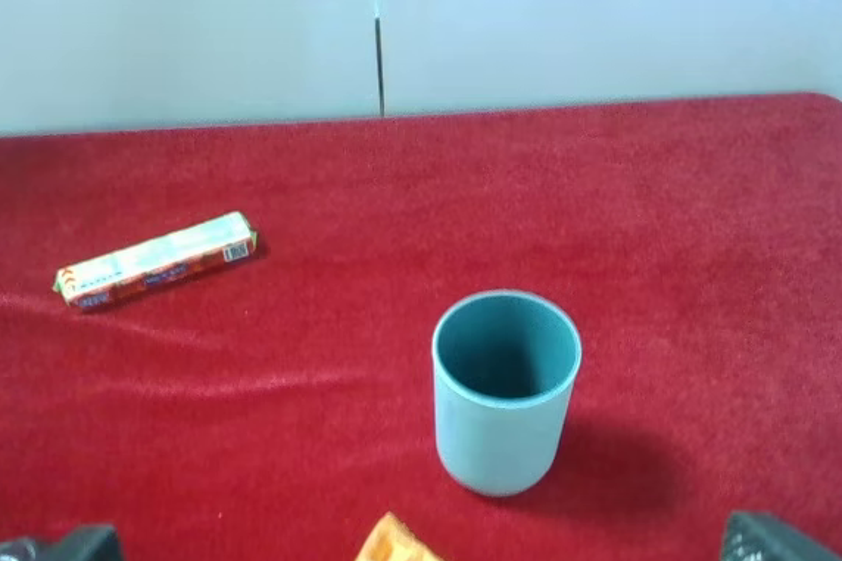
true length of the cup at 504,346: 4.4 inches.
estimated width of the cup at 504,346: 2.6 inches.
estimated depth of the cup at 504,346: 19.1 inches.
